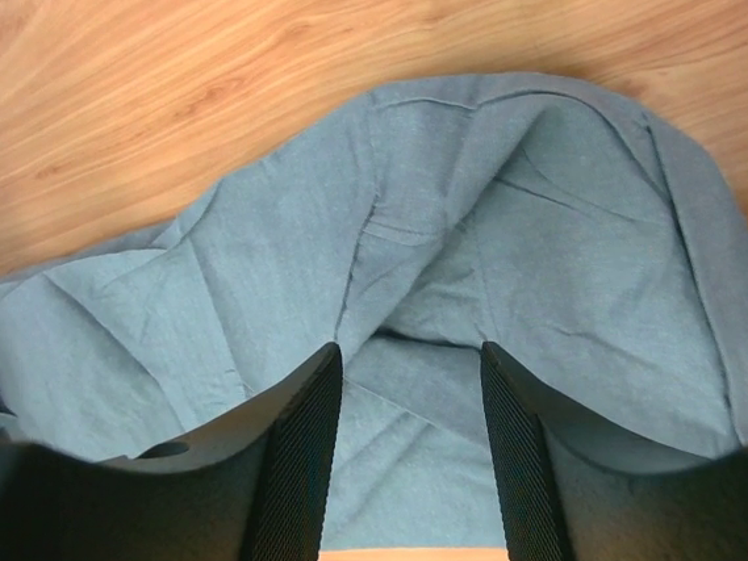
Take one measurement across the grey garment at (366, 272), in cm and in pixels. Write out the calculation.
Actual size ≈ 25.5 cm
Edge pixels: (314, 125), (464, 544)
Size in pixels = sqrt((464 - 314)^2 + (544 - 125)^2) = 445 px
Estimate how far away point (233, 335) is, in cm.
30.2
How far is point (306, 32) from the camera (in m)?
0.27
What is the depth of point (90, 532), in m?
0.04
